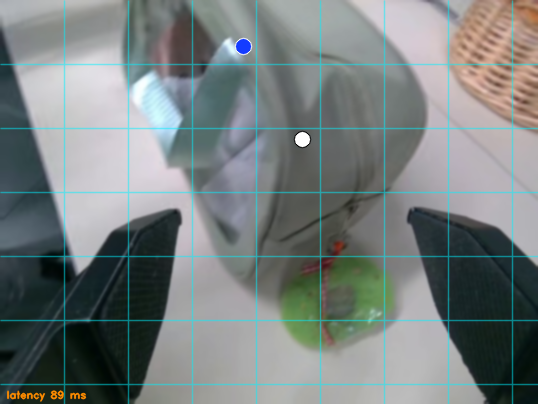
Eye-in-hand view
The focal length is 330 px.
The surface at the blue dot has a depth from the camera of 5.4in.
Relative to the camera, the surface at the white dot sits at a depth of 5.2in.
